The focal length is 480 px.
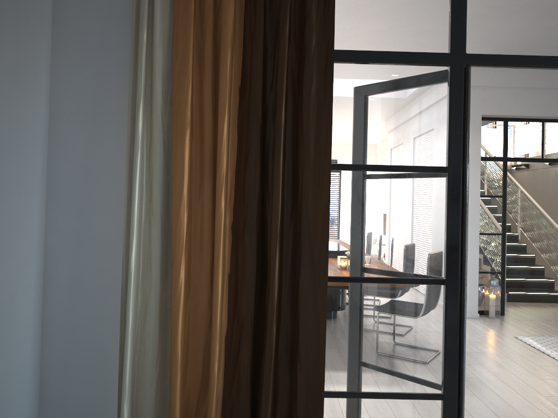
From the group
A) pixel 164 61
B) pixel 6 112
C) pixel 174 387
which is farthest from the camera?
pixel 164 61

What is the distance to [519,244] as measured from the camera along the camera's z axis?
8.74 metres

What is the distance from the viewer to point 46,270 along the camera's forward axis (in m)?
1.97

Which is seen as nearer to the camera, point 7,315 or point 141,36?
point 7,315

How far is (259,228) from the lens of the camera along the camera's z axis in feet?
6.18

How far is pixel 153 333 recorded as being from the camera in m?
1.89

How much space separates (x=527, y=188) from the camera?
1149 cm

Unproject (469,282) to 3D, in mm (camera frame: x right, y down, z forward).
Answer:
(2520, 1137, 6393)

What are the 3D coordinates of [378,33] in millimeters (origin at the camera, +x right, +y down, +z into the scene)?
(461, -751, 2225)

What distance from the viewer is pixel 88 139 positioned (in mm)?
1983

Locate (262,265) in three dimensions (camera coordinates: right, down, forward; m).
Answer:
(-0.07, 0.27, 1.90)

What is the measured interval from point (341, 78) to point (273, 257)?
0.92m

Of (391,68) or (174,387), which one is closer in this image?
(174,387)

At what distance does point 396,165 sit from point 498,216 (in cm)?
505

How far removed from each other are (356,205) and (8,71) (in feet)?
4.85

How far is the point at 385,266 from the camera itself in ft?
7.24

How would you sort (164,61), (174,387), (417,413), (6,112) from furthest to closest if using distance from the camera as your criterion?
(417,413) > (164,61) > (174,387) > (6,112)

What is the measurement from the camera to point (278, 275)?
71.9 inches

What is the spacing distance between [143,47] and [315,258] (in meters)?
1.06

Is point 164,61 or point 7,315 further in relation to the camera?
point 164,61

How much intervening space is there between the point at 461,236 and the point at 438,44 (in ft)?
2.91

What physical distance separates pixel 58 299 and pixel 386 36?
1.83 metres

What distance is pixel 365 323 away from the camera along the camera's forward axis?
2203 mm
